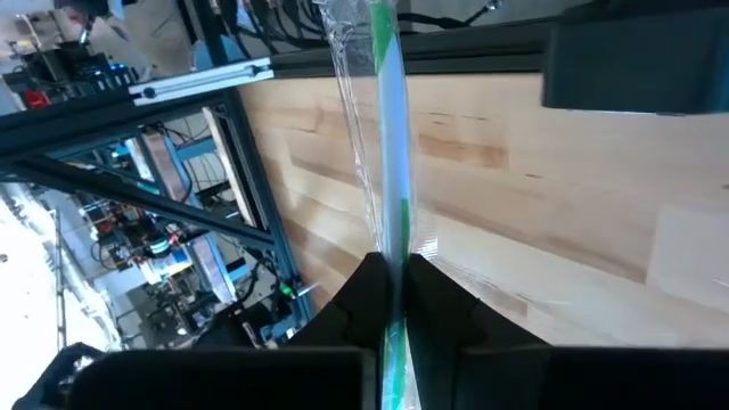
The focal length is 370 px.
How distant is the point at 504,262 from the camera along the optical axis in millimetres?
224

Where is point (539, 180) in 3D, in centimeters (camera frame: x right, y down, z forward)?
(8.5, -1.4, 18.1)

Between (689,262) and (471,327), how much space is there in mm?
135

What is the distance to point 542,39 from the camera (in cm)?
15.0

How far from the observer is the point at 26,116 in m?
0.340

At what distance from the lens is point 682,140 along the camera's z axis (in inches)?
5.07

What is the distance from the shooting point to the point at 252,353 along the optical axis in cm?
3.5

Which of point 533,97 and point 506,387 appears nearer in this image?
point 506,387

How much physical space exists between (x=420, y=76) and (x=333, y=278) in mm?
319

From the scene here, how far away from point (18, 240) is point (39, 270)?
233 mm

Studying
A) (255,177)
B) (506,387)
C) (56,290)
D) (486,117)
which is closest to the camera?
(506,387)

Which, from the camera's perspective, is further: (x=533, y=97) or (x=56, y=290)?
(x=56, y=290)

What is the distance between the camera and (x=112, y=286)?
2.652 m

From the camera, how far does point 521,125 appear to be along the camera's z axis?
0.176m

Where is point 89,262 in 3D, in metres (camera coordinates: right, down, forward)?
(-1.981, 0.388, 2.603)

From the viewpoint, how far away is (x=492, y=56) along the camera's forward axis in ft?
0.562

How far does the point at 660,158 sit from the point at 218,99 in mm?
423
